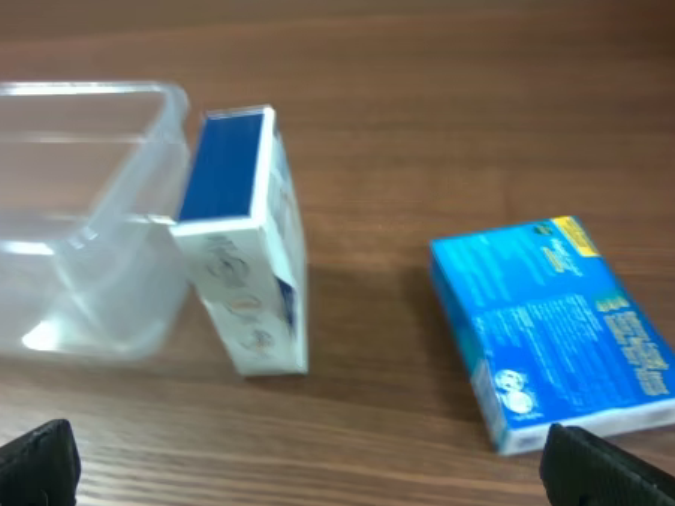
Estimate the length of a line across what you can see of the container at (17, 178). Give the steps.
True size: about 15.8 cm
Edges: (18, 84), (18, 352)
Size in pixels = 352 - 84 = 268 px
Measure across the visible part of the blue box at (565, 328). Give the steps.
True size: about 11.2 cm
Edges: (526, 223), (606, 435)
Size in pixels = sqrt((606 - 526)^2 + (435 - 223)^2) = 227 px
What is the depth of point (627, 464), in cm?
7.4
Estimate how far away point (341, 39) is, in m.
0.52
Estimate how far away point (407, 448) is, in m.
0.22
